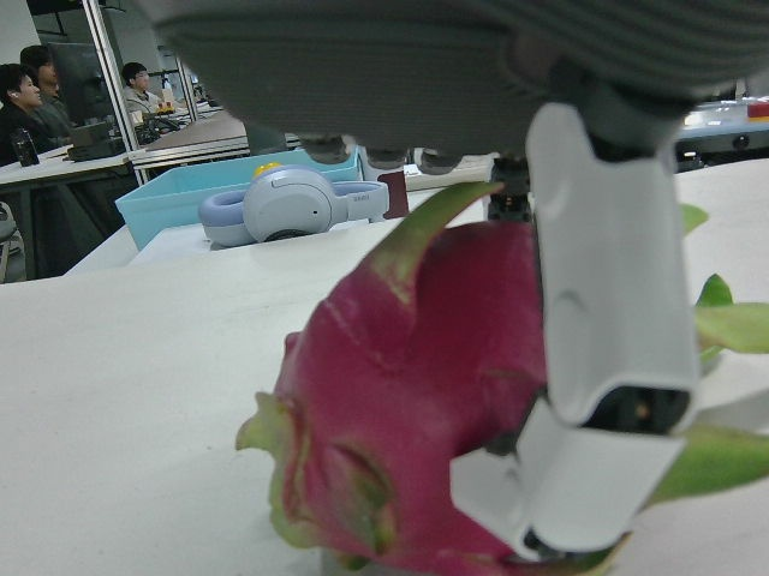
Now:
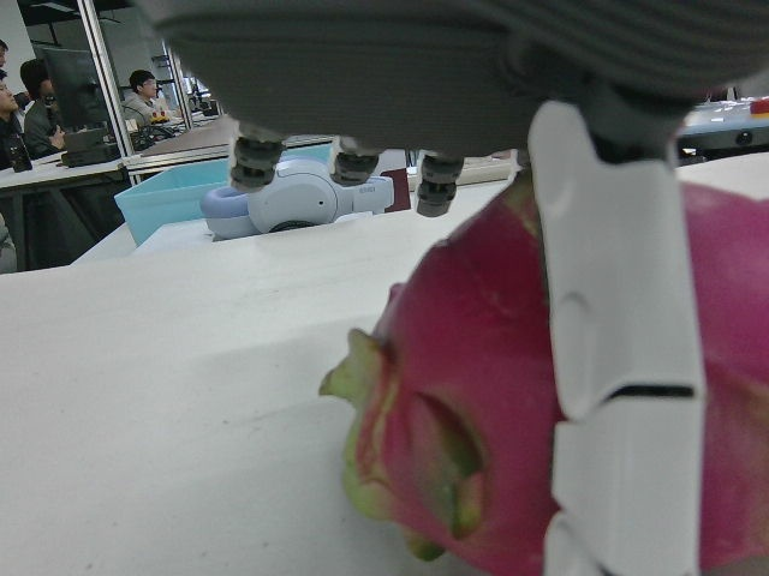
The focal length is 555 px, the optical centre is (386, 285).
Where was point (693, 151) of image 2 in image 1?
[693, 155]
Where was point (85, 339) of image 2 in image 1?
[81, 355]
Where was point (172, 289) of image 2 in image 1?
[166, 303]
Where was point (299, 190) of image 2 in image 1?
[293, 200]
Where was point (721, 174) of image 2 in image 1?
[711, 184]
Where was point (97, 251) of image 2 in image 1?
[100, 252]
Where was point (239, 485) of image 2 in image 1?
[218, 514]
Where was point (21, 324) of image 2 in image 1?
[20, 339]
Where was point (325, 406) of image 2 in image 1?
hidden
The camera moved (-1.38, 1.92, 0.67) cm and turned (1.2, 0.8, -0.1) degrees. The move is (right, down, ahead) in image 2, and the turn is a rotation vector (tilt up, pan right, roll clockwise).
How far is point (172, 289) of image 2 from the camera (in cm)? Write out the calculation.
Same point in image 1: (166, 303)
Lens distortion: small
Corrected for the turn = (166, 303) rotated by (-1.2, -0.8, 0.1) degrees = (157, 314)
Parallax in y = 314 − 289 = 25 px
Pixels from centre = 314 − 285 = 29 px
Depth = (focal length × move down − pixels from centre × move ahead) / parallax = (555 × 1.92 − 29 × 0.67) / 25 = (1065.6 − 19.43) / 25 = 1046.17 / 25 = 41.8 cm
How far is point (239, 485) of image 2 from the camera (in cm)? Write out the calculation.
Same point in image 1: (218, 514)
Lens distortion: small
Corrected for the turn = (218, 514) rotated by (-1.2, -0.8, 0.1) degrees = (208, 528)
Parallax in y = 528 − 485 = 43 px
Pixels from centre = 528 − 285 = 243 px
Depth = (focal length × move down − pixels from centre × move ahead) / parallax = (555 × 1.92 − 243 × 0.67) / 43 = (1065.6 − 162.81) / 43 = 902.79 / 43 = 21.0 cm
